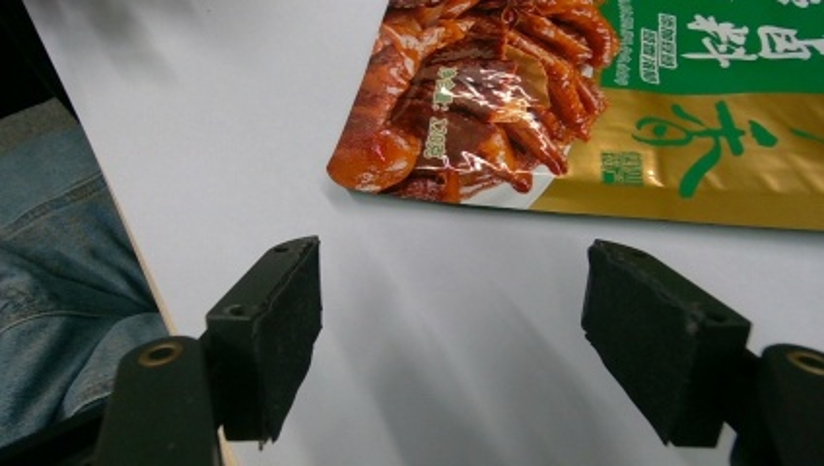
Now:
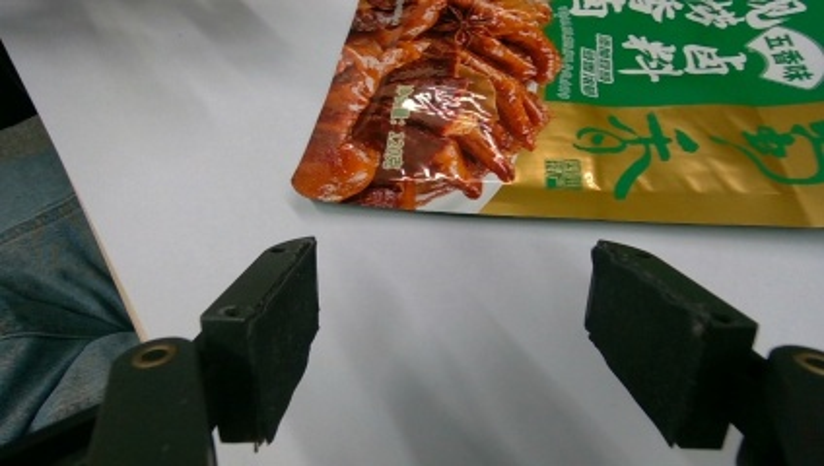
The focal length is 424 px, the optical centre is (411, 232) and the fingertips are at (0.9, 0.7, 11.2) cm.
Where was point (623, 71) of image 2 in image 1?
[689, 55]
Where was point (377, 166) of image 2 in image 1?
[418, 154]
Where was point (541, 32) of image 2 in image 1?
[596, 10]
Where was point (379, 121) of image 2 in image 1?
[420, 106]
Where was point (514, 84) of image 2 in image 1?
[567, 68]
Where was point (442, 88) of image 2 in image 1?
[488, 71]
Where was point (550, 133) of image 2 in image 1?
[607, 122]
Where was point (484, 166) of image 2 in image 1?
[534, 157]
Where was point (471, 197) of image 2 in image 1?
[520, 191]
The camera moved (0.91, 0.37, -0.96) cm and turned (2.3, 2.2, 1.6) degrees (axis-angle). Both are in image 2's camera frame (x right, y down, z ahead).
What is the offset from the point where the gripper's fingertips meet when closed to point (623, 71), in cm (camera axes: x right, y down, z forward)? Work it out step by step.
Match in image 1: (689, 55)
Lens distortion: small
Without the rotation = (689, 55) rotated by (-2.3, -2.2, -1.6) degrees = (658, 71)
Shift in x = 658 - 623 = 35 px
Pixels from centre = 658 - 411 = 247 px
Depth = (focal length * move right - pixels from centre * move ahead) / shift = (424 * 0.91 - 247 * (-0.96)) / 35 = (385.84 - (-237.12)) / 35 = 622.96 / 35 = 17.8 cm
Right of the camera = (x - centre x) * depth / focal length = (623 - 411) * 17.8 / 424 = 8.9 cm
Down from the camera = (y - centre y) * depth / focal length = (71 - 232) * 17.8 / 424 = -6.8 cm
Offset = (right, down, depth) - fingertips = (8.9, -6.8, 17.8) - (0.9, 0.7, 11.2) = (8.0, -7.5, 6.6) cm
Between the fingers? no
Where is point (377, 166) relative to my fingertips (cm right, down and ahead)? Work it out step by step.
Match in image 1: (418, 154)
Lens distortion: small
Without the rotation = (418, 154) rotated by (-2.3, -2.2, -1.6) degrees = (400, 172)
Shift in x = 400 - 377 = 23 px
Pixels from centre = 400 - 411 = -11 px
Depth = (focal length * move right - pixels from centre * move ahead) / shift = (424 * 0.91 - (-11) * (-0.96)) / 23 = (385.84 - 10.56) / 23 = 375.28 / 23 = 16.3 cm
Right of the camera = (x - centre x) * depth / focal length = (377 - 411) * 16.3 / 424 = -1.3 cm
Down from the camera = (y - centre y) * depth / focal length = (166 - 232) * 16.3 / 424 = -2.5 cm
Offset = (right, down, depth) - fingertips = (-1.3, -2.5, 16.3) - (0.9, 0.7, 11.2) = (-2.2, -3.2, 5.1) cm
Between the fingers? no
